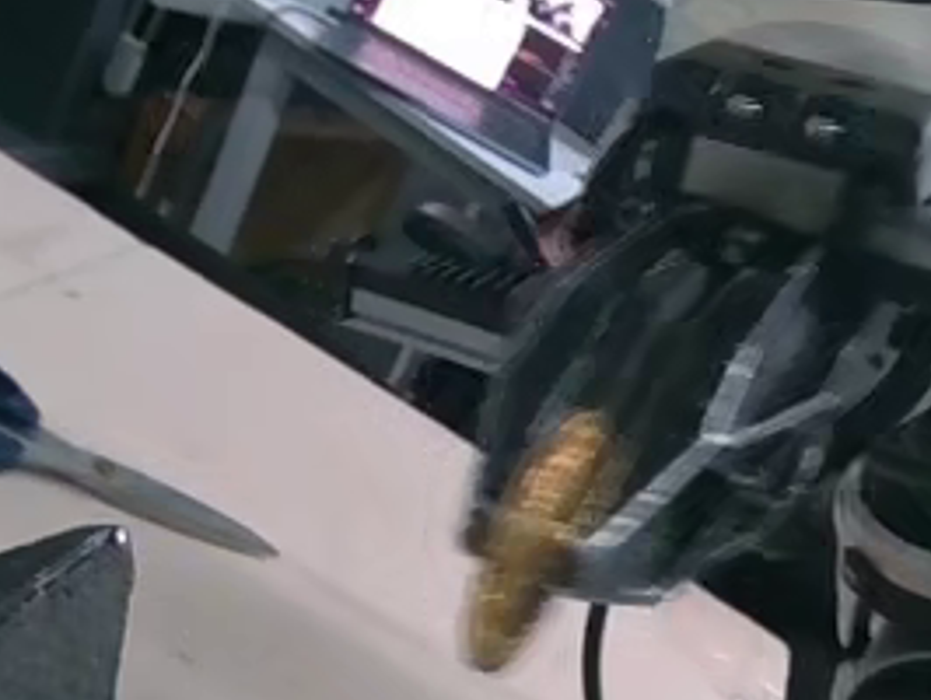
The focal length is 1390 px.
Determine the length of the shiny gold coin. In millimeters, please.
Estimated 24 mm.
